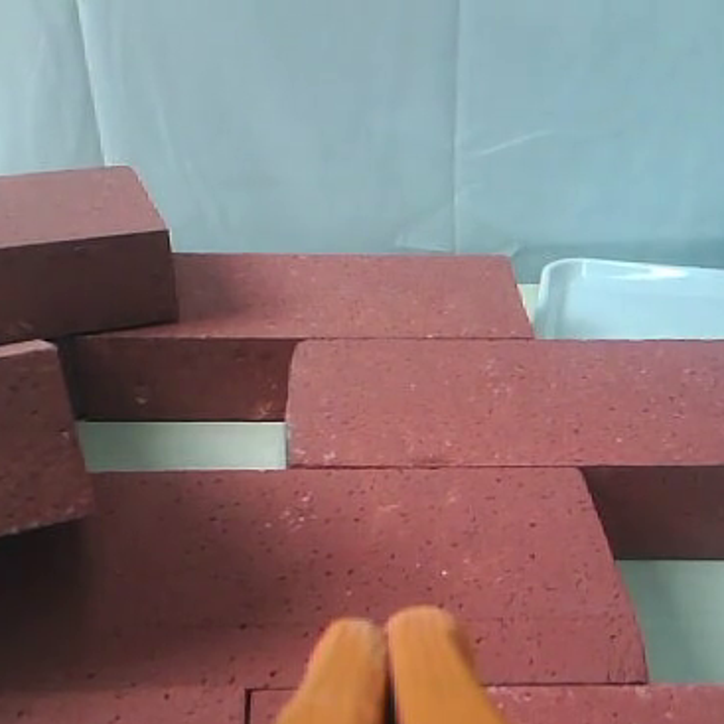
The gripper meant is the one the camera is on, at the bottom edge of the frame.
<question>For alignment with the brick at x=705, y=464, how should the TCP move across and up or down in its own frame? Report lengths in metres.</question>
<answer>Right: 0.132 m, down: 0.082 m</answer>
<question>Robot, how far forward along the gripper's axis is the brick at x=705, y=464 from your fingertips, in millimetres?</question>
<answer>273 mm</answer>
